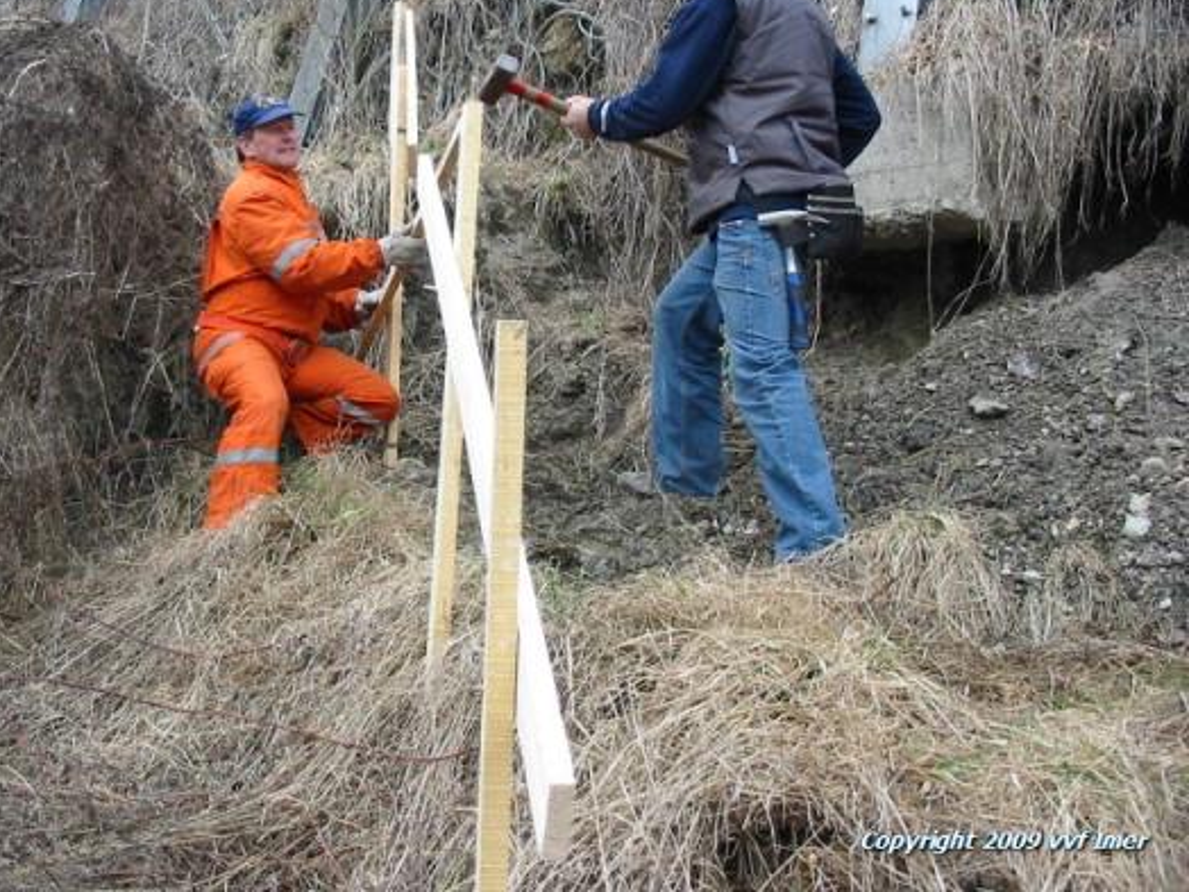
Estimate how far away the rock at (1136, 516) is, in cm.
389.5
